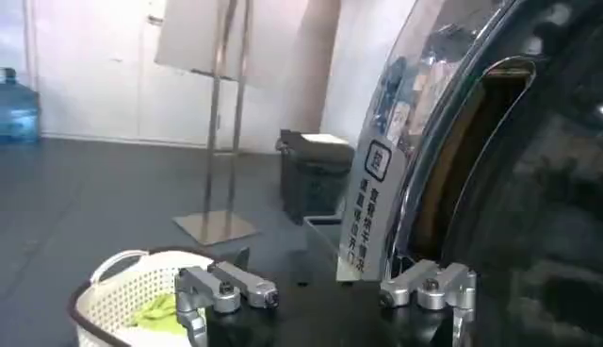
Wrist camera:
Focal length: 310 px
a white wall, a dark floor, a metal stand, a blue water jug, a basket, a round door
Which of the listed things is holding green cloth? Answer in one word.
Basket
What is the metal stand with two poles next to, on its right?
The stand is next to a dark bin that has something pale on top.
How far is the spot at <142, 259> from me, looking through this camera? Tell me briefly.
The spot at <142, 259> sits about 717 millimetres away.
Camera-to-basket at pixel <132, 288> range? Tell me briefly.
Its depth is about 691 millimetres.
Camera distance of the spot at <432, 297>? Tell me briefly.
It's about 122 millimetres away.
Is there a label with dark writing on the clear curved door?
Yes, there is a pale label with dark writing on the door.
